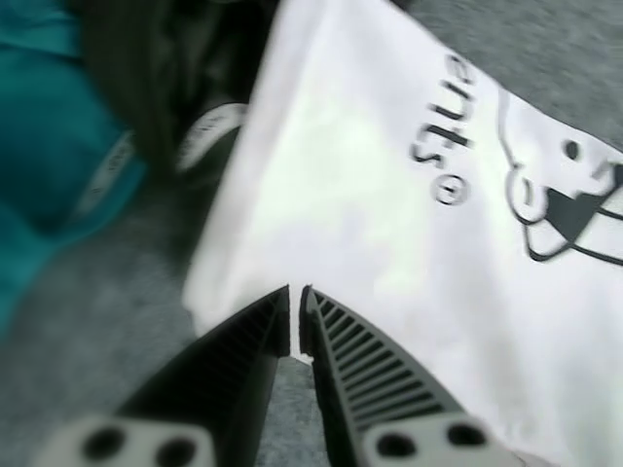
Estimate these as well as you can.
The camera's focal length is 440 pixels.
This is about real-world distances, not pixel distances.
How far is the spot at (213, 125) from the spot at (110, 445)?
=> 4.7 inches
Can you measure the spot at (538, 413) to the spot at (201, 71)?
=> 8.1 inches
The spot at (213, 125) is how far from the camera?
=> 6.4 inches
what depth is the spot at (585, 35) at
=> 8.4 inches
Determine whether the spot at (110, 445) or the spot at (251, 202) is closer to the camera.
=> The spot at (110, 445)
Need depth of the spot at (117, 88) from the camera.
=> 5.8 inches
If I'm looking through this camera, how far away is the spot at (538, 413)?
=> 7.7 inches
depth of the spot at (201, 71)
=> 6.8 inches
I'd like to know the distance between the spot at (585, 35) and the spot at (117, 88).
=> 8.4 inches
